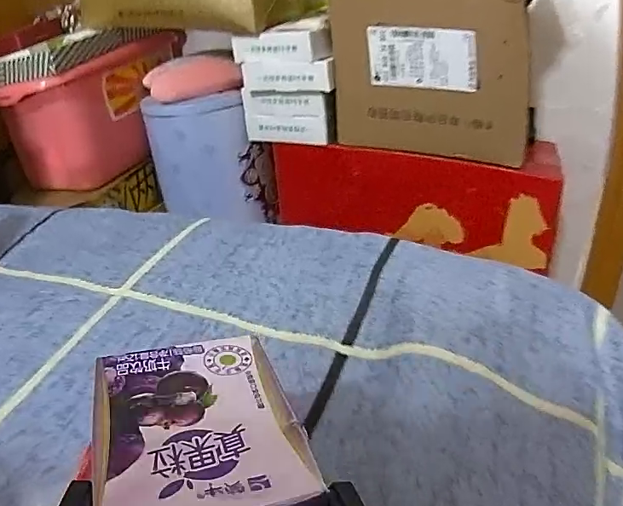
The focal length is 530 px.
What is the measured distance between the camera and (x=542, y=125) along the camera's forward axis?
722 mm

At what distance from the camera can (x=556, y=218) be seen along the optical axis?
63.0 centimetres

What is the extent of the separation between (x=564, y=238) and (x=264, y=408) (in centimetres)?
78.4

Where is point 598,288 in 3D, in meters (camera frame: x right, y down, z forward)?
(0.486, 0.032, 0.789)

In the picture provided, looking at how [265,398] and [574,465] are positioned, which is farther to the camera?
[574,465]

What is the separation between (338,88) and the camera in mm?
648

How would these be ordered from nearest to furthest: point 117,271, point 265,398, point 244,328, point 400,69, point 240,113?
point 265,398 → point 244,328 → point 117,271 → point 400,69 → point 240,113

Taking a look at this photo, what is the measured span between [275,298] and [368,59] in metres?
0.410

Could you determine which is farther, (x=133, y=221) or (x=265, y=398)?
(x=133, y=221)

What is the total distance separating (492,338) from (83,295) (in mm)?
262

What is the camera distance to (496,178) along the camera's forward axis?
24.73 inches

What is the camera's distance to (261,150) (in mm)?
787

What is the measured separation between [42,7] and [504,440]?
38.89 inches

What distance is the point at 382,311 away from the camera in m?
0.302

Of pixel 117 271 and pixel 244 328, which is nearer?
pixel 244 328

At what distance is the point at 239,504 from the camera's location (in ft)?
0.320

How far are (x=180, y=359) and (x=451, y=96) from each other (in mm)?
554

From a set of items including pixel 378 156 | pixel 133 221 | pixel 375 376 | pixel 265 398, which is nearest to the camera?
pixel 265 398

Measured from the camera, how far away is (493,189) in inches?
25.02

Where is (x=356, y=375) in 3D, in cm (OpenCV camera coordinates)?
(2.3, 6.0, 25.7)

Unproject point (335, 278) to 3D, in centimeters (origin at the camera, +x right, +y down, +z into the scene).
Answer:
(1.5, 1.6, 33.6)

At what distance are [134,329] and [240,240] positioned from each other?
11.6 cm

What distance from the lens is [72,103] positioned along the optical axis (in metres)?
0.695
